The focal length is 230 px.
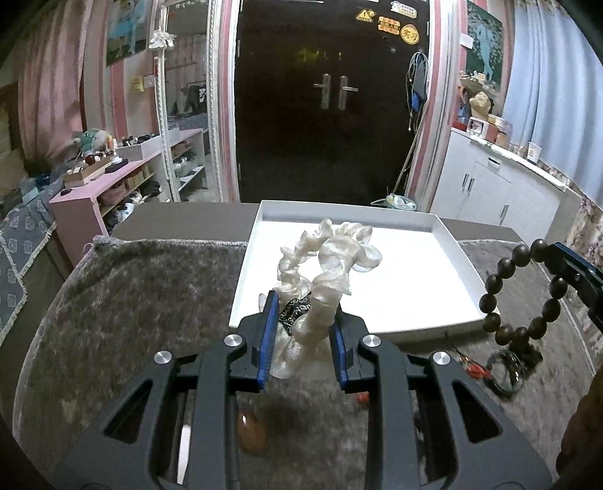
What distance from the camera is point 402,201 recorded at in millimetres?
1734

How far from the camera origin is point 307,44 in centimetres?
121.8

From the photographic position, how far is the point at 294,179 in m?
1.869

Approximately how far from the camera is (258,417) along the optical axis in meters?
0.160

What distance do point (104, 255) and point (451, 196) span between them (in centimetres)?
176.9

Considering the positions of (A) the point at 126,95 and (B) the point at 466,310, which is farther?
(A) the point at 126,95

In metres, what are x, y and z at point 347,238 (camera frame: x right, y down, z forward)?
(0.024, -0.001, 0.118)

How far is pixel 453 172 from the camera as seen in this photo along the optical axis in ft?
4.290

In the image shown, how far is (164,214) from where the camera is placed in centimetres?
41.9

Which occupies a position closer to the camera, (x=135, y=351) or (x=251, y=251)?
(x=135, y=351)

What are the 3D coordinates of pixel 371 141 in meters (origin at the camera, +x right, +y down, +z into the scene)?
(0.547, -0.778, 1.658)

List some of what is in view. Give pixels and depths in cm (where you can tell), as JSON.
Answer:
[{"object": "white tray", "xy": [414, 271], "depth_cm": 32.4}, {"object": "bracelet", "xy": [493, 285]}, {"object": "grey fuzzy mat", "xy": [150, 302], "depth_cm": 24.4}, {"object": "pearly white scrunchie", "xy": [331, 260], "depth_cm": 11.2}]

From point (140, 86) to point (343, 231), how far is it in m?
1.755

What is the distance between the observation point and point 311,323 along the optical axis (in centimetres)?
10.1

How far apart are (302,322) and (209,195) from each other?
6.979 feet

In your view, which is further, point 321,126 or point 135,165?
point 321,126

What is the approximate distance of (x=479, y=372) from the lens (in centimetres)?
17.8

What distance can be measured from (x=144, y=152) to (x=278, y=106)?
989 mm
